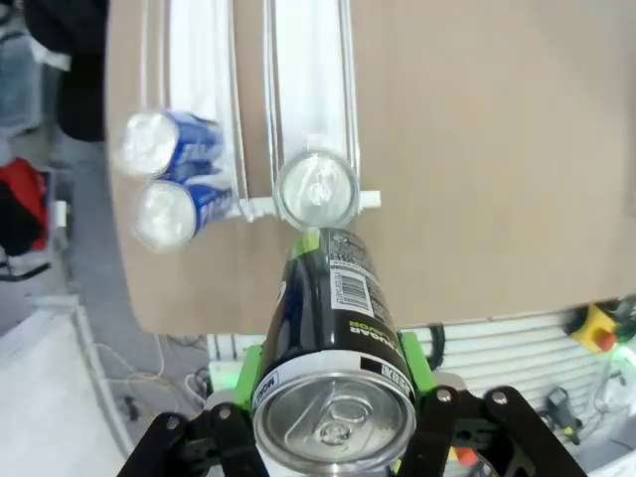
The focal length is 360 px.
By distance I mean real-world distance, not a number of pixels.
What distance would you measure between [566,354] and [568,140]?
1.567 ft

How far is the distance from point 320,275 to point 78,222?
1.554 metres

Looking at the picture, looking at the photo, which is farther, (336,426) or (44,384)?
(44,384)

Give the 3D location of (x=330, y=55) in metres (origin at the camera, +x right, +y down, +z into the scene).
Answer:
(0.006, -0.206, 0.328)

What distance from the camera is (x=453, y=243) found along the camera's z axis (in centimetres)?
39.9

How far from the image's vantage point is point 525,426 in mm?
85

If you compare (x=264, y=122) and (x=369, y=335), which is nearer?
(x=369, y=335)

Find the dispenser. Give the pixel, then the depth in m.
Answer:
(308, 80), 0.335 m

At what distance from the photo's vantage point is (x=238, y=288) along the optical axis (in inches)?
15.97

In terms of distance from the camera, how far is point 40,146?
118.2cm

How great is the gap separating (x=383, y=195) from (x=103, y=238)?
135.7cm

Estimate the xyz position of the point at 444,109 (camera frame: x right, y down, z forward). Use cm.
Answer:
(13.0, -16.0, 35.4)

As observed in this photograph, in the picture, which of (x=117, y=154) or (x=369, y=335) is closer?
(x=369, y=335)

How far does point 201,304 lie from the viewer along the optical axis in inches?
16.14

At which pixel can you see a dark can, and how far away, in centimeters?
(327, 298), 13.8 centimeters

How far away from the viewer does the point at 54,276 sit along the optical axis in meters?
1.346

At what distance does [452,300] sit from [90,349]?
5.449 ft

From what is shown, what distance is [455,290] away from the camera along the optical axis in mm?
417

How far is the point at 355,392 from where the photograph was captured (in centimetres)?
10.7
